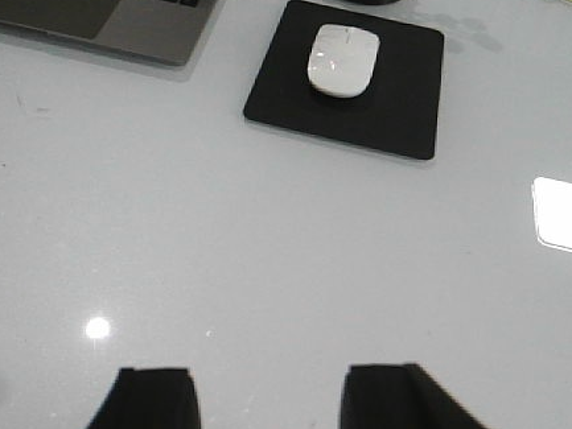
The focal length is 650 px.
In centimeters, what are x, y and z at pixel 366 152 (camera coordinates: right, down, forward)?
(6.6, -5.1, 54.3)

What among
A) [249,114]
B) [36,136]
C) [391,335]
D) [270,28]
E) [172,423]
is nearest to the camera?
[172,423]

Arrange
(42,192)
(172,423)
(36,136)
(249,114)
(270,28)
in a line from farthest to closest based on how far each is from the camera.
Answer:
1. (270,28)
2. (249,114)
3. (36,136)
4. (42,192)
5. (172,423)

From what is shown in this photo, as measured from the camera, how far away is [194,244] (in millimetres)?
449

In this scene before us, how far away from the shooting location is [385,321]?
1.405ft

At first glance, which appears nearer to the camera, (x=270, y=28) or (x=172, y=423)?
(x=172, y=423)

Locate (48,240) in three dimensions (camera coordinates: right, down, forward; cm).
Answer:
(-16.1, 1.8, 43.3)

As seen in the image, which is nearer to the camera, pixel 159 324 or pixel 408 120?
pixel 159 324

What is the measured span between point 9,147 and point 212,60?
202 millimetres

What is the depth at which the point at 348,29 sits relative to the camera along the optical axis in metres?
0.622

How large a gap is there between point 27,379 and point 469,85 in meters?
0.470

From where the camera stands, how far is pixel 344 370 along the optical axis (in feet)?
1.309

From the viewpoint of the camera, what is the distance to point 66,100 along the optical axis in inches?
20.96

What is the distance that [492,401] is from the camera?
399mm

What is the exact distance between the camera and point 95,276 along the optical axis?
418 millimetres

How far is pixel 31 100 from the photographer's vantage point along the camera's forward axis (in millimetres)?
526

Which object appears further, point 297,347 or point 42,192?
point 42,192

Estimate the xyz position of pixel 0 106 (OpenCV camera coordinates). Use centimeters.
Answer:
(-22.8, -8.6, 51.6)

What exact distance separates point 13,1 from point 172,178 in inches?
10.28

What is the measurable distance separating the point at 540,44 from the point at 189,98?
381mm

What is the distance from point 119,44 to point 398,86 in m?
0.255

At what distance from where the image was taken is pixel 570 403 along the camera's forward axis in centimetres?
40.7

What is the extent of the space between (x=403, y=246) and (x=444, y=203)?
0.201 ft
